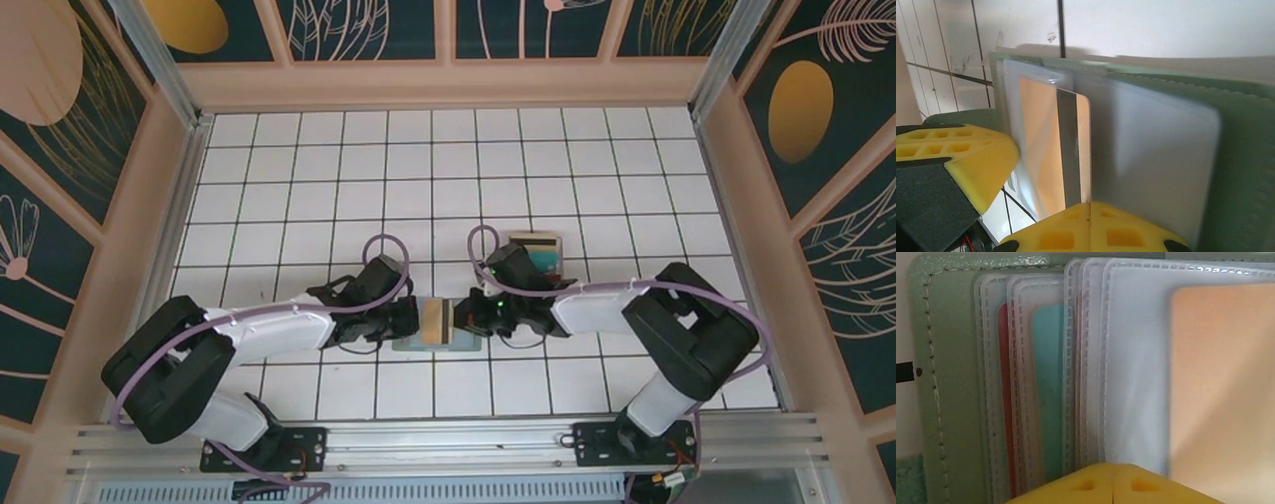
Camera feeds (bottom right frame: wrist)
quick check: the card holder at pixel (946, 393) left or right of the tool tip left
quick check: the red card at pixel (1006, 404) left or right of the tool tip left
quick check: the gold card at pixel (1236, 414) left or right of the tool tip right
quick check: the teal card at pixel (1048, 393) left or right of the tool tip left
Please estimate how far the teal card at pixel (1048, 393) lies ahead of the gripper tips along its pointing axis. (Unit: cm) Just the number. 0.5
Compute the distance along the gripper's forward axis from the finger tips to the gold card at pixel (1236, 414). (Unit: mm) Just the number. 11
